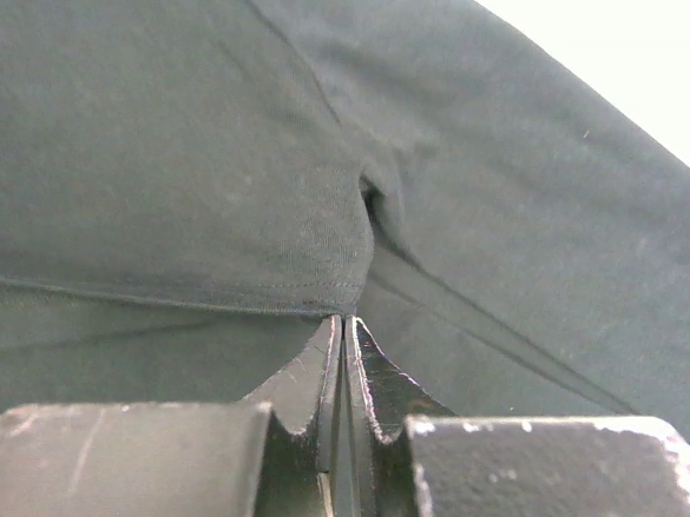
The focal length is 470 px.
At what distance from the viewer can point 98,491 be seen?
3.0 centimetres

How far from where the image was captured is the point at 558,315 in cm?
22.3

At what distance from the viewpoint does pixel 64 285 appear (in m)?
0.168

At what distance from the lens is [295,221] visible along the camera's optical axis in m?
0.179

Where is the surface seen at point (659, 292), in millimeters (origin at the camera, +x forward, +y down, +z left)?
(235, 18, -162)

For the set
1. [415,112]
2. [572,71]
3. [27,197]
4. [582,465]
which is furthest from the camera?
[572,71]

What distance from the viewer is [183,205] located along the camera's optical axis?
0.567 ft

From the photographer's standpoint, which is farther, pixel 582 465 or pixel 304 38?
pixel 304 38

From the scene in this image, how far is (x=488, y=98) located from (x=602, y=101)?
0.201ft

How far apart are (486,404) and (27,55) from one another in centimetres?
23.5

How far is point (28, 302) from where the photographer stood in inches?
6.57

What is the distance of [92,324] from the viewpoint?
0.560ft

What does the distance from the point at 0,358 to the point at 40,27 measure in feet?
0.394

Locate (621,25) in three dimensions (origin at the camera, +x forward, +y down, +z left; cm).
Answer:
(22.1, -11.1, -13.1)

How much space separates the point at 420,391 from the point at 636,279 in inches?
7.76

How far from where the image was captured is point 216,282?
17.6cm

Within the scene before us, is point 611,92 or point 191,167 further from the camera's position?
point 611,92

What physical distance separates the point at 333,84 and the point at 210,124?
0.050 meters

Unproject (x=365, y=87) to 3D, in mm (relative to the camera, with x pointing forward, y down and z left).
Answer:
(188, -69, -8)

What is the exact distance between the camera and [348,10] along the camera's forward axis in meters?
0.184

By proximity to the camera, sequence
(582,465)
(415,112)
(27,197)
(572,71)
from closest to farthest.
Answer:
1. (582,465)
2. (27,197)
3. (415,112)
4. (572,71)

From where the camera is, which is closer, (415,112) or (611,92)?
(415,112)

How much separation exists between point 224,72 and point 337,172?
0.057 meters
